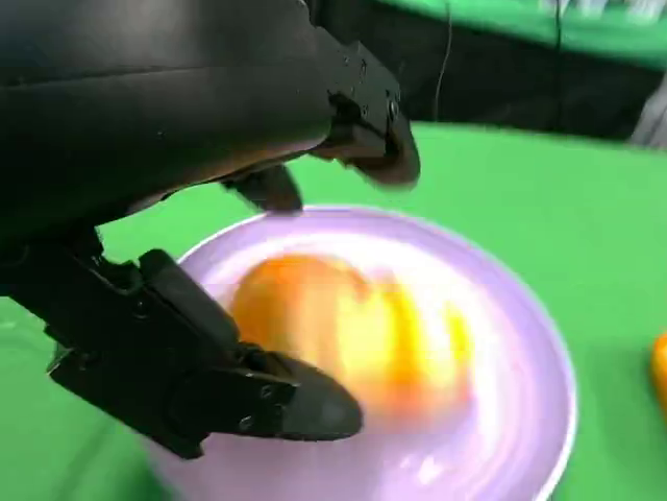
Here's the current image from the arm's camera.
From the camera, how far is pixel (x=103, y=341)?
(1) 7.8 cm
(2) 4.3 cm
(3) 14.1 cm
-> 1
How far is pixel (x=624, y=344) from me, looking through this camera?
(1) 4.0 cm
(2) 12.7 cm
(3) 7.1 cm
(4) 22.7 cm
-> 4
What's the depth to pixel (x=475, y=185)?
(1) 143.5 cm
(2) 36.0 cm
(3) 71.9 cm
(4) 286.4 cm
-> 2
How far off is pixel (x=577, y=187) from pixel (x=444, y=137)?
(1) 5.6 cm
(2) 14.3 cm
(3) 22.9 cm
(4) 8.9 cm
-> 2
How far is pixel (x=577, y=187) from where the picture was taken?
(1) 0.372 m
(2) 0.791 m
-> 1
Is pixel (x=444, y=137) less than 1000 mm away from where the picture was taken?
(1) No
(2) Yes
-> 2
